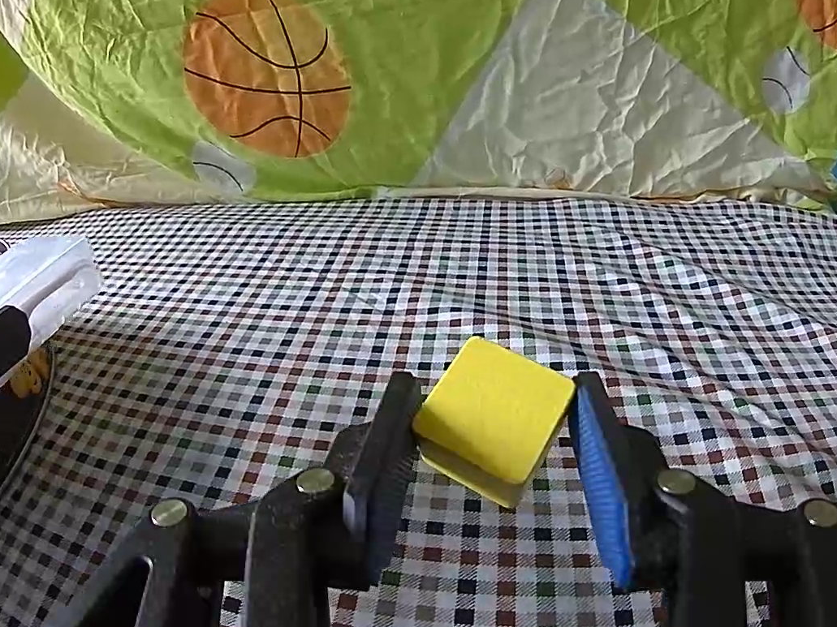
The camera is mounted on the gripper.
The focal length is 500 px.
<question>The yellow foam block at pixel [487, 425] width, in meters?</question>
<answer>0.029 m</answer>
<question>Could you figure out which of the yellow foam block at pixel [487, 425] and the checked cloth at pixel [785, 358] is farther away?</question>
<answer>the checked cloth</answer>
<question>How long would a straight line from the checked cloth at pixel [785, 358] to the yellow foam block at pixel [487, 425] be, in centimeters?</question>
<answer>23.8 cm</answer>
